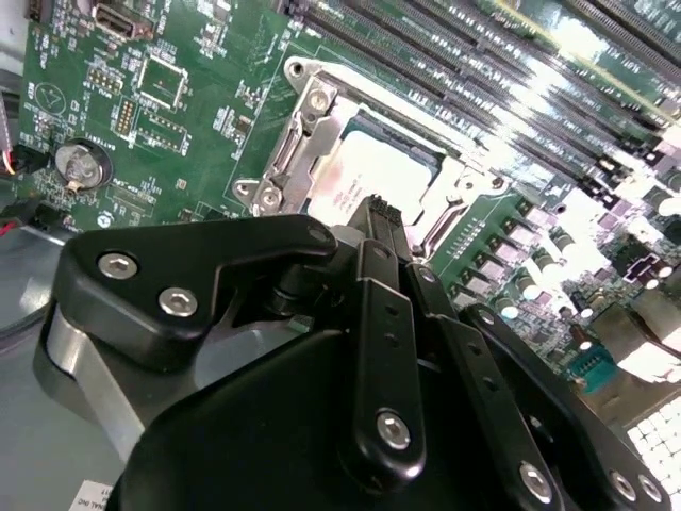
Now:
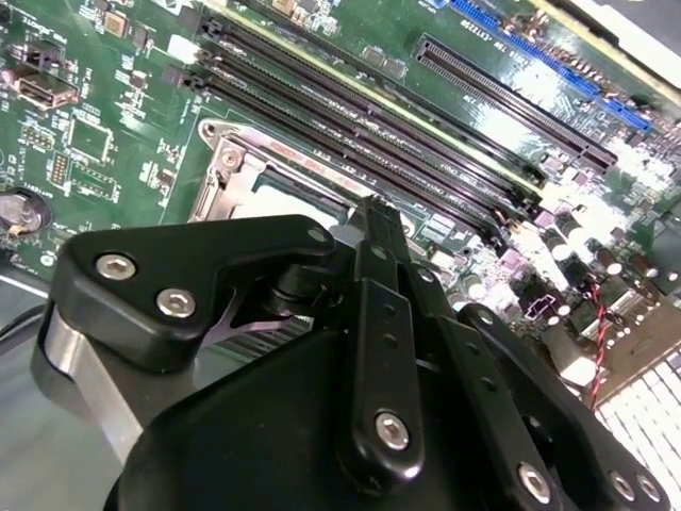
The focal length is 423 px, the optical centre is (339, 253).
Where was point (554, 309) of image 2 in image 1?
[653, 271]
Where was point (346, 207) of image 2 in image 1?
[439, 157]
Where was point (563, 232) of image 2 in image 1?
[670, 186]
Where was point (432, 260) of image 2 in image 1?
[527, 217]
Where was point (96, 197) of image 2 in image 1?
[163, 149]
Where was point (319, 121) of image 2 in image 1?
[419, 59]
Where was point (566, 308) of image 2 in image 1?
[668, 269]
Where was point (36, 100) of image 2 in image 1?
[114, 31]
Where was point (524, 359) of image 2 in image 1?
on the gripper
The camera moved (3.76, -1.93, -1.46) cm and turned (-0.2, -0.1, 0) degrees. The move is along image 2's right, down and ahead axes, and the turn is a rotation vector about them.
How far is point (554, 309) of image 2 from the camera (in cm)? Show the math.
Match in image 1: (653, 271)
Lens distortion: small
Corrected for the turn = (653, 271) rotated by (0.2, 0.1, 0) degrees = (654, 270)
Parallax in x = 654 - 554 = 100 px
Pixels from centre = 654 - 339 = 315 px
Depth = (focal length * move right - pixels from centre * move ahead) / parallax = (423 * 3.76 - 315 * (-1.46)) / 100 = (1590.48 - (-459.9)) / 100 = 2050.38 / 100 = 20.5 cm
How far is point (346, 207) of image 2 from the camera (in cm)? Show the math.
Match in image 1: (439, 157)
Lens distortion: small
Corrected for the turn = (439, 157) rotated by (0.2, 0.1, 0) degrees = (440, 155)
Parallax in x = 440 - 346 = 94 px
Pixels from centre = 440 - 339 = 101 px
Depth = (focal length * move right - pixels from centre * move ahead) / parallax = (423 * 3.76 - 101 * (-1.46)) / 94 = (1590.48 - (-147.46)) / 94 = 1737.94 / 94 = 18.5 cm
